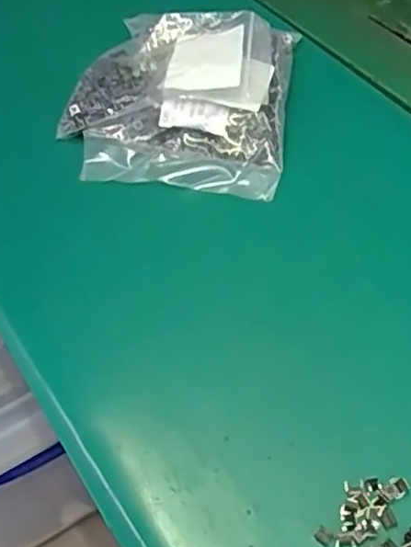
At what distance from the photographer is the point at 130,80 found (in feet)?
1.500

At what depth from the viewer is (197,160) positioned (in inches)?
16.67

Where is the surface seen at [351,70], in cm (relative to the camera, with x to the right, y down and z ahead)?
(10.8, -15.0, 47.4)

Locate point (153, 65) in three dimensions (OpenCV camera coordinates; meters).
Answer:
(-0.037, -0.147, 0.466)

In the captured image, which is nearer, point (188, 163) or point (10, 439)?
point (188, 163)

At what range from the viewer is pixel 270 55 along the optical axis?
18.00 inches

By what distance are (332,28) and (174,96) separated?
20.1 cm

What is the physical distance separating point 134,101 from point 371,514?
0.293 meters

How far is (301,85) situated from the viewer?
0.464 m

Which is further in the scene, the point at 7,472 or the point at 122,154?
the point at 7,472

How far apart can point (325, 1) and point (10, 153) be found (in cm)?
72.6

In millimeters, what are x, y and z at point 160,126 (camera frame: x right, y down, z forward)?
(-29, -97, 434)

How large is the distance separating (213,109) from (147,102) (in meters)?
0.043

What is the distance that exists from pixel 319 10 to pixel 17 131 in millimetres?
671

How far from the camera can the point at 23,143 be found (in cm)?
113.5

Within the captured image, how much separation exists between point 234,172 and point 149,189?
5.7cm

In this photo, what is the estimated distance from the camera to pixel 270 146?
415 mm

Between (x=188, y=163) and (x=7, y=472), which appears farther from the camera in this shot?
(x=7, y=472)

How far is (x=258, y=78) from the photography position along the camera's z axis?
432mm

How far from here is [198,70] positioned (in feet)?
1.419

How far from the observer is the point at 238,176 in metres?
0.422
